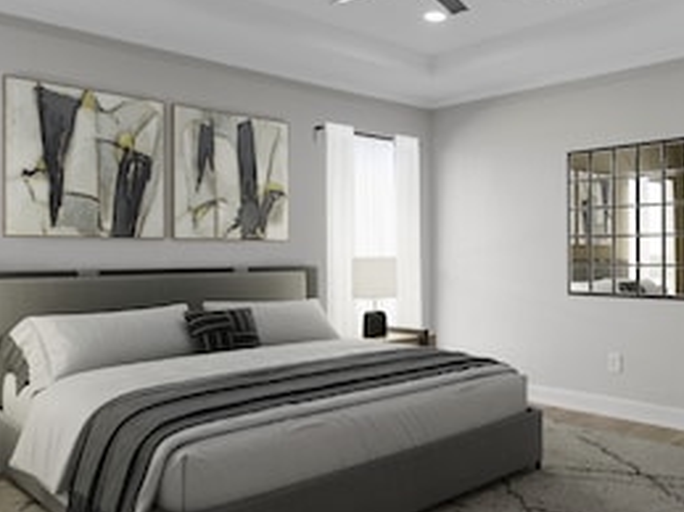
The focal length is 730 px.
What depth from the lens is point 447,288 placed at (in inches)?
239

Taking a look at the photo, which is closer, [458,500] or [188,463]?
[188,463]

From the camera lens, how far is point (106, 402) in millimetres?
2955

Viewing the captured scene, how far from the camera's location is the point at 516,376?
3.55 meters

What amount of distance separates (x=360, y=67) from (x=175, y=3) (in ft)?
4.88

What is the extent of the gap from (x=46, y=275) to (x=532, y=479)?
280 centimetres

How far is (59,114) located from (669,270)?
12.5 ft

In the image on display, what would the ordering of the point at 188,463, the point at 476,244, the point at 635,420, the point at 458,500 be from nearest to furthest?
the point at 188,463 < the point at 458,500 < the point at 635,420 < the point at 476,244

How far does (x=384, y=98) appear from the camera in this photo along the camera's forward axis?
5809mm

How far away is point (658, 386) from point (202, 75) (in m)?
3.59

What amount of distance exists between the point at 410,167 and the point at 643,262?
2.10 m

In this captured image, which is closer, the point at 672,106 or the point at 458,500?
the point at 458,500

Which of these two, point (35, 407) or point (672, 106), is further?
point (672, 106)

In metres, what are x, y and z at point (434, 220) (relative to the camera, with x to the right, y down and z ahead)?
(0.83, -0.31, 6.15)

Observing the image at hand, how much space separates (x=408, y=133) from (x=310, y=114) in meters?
0.97

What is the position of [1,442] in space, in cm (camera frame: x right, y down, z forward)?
(-163, 91, 384)

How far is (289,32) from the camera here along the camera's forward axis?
14.4 ft

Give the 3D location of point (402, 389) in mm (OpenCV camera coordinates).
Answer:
(284, 578, 3143)

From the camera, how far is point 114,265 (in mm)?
4468

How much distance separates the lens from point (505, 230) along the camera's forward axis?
5.57 meters

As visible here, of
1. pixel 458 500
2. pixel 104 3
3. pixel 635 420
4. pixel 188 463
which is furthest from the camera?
pixel 635 420

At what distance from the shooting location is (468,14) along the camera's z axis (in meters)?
4.25

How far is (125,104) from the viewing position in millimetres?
4446
